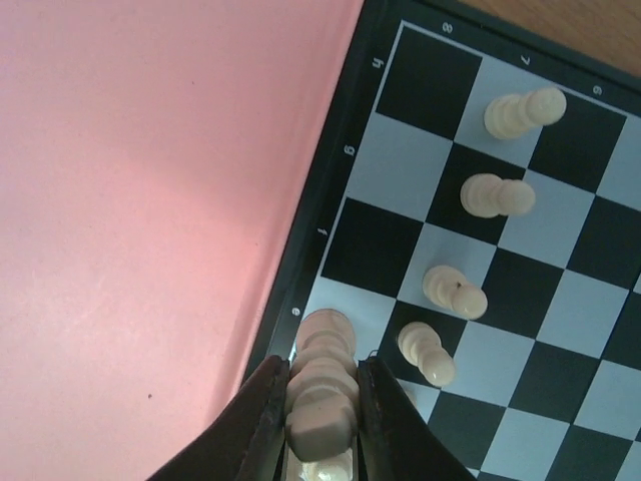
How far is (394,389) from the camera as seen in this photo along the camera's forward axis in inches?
2.82

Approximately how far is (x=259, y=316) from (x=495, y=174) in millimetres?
106

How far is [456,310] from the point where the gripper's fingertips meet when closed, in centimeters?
5.8

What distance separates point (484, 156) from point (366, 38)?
6.1 centimetres

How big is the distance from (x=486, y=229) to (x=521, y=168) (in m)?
0.03

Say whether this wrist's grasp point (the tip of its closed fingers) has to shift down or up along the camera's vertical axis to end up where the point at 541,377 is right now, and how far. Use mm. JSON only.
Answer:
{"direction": "down", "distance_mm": 24}

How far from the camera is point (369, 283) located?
0.496 feet

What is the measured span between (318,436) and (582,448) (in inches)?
6.54

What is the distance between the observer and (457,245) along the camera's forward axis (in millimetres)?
152

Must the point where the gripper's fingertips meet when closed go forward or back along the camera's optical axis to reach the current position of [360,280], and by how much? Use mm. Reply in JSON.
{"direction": "forward", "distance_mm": 55}

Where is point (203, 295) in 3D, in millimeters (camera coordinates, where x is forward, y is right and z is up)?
(159, -48, -22)

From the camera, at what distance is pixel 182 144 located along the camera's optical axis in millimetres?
149

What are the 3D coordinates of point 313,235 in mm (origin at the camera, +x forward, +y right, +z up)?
(146, -3, 1)

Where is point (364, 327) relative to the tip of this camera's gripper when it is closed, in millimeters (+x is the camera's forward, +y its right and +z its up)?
(59, 16, 0)

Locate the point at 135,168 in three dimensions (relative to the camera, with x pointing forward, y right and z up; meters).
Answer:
(0.149, -0.071, 0.027)

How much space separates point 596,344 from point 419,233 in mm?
94

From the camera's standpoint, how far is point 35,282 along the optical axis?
152mm

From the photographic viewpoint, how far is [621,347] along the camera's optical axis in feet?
0.55

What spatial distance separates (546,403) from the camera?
0.549 feet

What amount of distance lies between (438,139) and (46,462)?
0.21 metres

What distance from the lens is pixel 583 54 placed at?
14.6cm

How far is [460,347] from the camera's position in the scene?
159 millimetres
